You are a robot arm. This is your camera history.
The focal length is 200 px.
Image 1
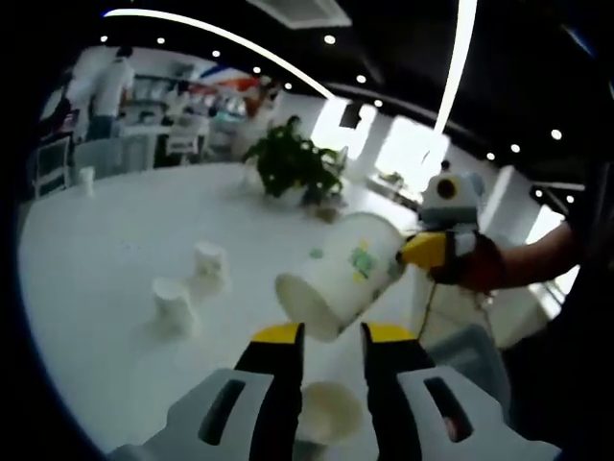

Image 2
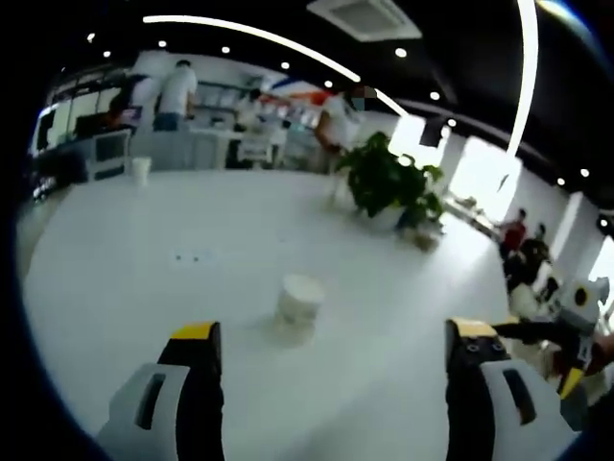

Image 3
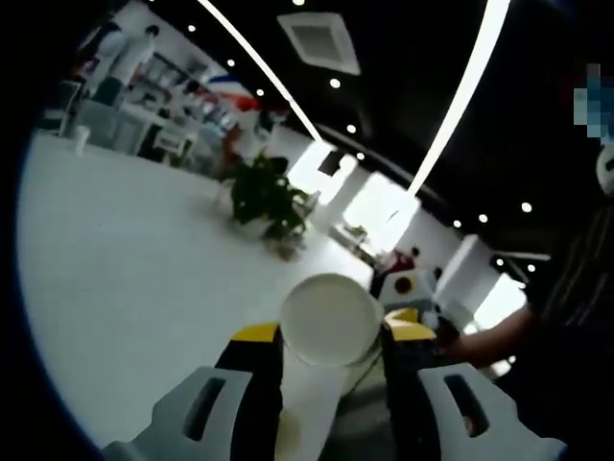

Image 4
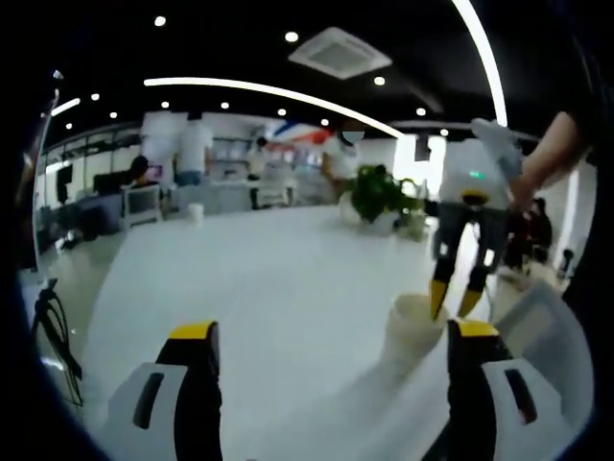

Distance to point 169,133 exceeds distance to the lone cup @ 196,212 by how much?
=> approximately 2.37 metres
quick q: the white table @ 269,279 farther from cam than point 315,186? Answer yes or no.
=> no
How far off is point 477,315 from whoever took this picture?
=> approximately 0.35 metres
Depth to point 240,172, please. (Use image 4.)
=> approximately 4.59 metres
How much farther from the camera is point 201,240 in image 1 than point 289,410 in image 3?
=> 0.19 metres
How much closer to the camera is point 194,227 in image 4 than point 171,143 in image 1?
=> 1.02 metres
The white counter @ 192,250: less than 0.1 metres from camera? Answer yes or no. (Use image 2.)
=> no
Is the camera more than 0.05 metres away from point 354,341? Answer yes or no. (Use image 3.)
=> yes
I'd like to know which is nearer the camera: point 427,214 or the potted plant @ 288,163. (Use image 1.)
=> point 427,214
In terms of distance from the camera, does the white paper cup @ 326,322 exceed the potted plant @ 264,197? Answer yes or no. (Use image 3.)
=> no
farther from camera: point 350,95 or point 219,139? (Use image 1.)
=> point 350,95
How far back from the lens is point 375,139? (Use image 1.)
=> approximately 4.76 metres
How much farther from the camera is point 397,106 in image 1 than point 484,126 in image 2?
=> 1.14 metres
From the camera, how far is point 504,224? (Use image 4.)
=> approximately 0.16 metres
